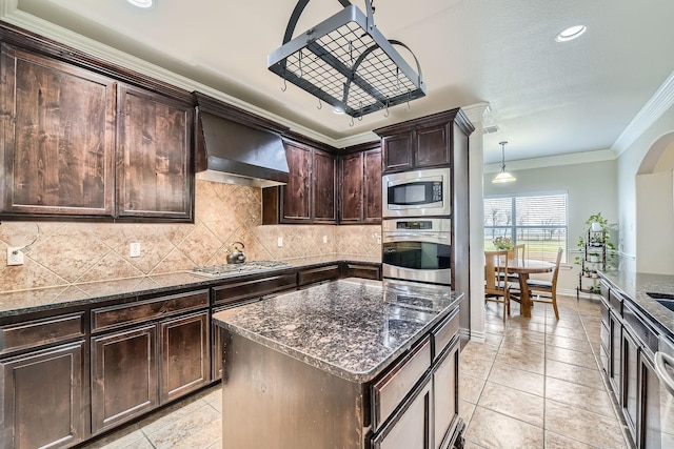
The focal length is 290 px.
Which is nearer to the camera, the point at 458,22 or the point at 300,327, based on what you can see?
the point at 300,327

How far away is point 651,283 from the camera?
2215mm

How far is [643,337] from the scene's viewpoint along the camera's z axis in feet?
5.21

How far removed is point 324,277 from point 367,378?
2787 mm

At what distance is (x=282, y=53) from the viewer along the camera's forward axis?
42.8 inches

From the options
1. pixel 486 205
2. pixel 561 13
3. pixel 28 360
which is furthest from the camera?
pixel 486 205

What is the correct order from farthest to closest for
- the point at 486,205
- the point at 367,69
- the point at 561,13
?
the point at 486,205
the point at 561,13
the point at 367,69

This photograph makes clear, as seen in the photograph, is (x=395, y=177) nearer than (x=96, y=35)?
No

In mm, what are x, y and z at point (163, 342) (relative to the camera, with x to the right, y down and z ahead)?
(-1271, 866, 2102)

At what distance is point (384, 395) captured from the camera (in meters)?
0.98

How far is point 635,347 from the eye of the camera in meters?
1.73

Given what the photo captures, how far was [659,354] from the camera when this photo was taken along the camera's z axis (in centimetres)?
120

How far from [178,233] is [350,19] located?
2547 millimetres

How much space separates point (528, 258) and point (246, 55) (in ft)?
21.5

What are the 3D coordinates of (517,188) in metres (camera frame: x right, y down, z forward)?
(3.92, -0.78, 6.21)

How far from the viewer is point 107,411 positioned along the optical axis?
1.86 m

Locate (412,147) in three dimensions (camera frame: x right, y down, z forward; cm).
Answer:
(88, -90, 336)

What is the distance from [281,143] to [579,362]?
3923 mm

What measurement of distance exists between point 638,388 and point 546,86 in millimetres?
2708

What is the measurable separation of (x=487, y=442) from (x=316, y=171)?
10.8 ft

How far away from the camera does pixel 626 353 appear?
1940 millimetres

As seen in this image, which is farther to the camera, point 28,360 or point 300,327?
point 28,360

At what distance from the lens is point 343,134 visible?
446 centimetres
